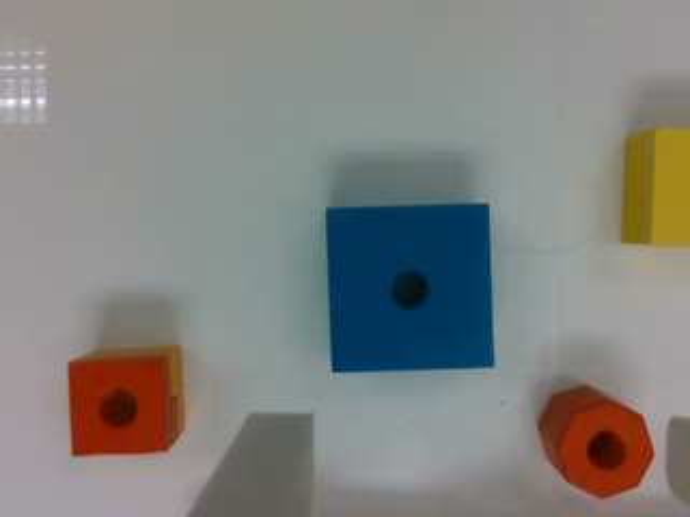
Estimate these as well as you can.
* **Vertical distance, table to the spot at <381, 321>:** 3 centimeters
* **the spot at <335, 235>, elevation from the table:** 3 centimeters
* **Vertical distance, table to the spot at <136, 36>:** 0 centimeters
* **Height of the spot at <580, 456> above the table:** 3 centimeters
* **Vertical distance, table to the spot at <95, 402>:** 3 centimeters
